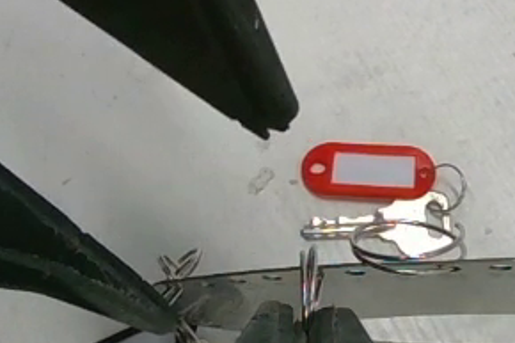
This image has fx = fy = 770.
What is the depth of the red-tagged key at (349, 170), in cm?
28.2
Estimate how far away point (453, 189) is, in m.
0.282
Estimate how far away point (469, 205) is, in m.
0.280
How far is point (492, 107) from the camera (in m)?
0.295
